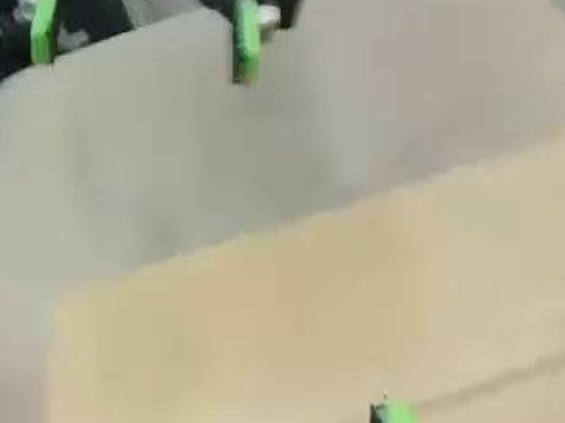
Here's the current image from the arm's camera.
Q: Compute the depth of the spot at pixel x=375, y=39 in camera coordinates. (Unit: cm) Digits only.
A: 64.8
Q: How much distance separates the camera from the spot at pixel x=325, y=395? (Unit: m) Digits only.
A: 0.285
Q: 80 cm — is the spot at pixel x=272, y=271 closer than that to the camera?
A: Yes
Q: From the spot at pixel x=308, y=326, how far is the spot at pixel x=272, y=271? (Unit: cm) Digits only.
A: 4.1
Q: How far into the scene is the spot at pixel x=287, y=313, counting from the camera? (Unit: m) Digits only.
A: 0.320
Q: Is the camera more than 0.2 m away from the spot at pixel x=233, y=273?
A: Yes
